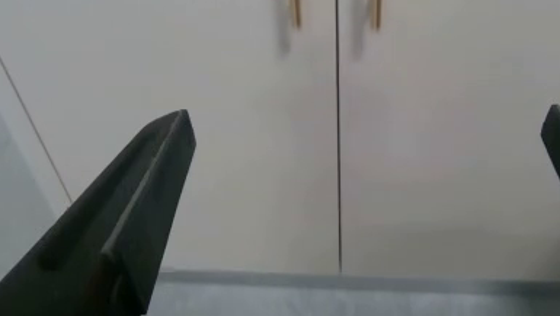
the depth at the surface at (82, 144)?
Answer: 66.6 cm.
Depth of the surface at (236, 70) from the viewer?
Answer: 56.2 cm.
Estimate how far from the lens the surface at (317, 123) is.
Answer: 60.0 cm.
Ranking the surface at (274, 213) and the surface at (240, 293) by distance from the camera, which comes out farther?
Answer: The surface at (240, 293).
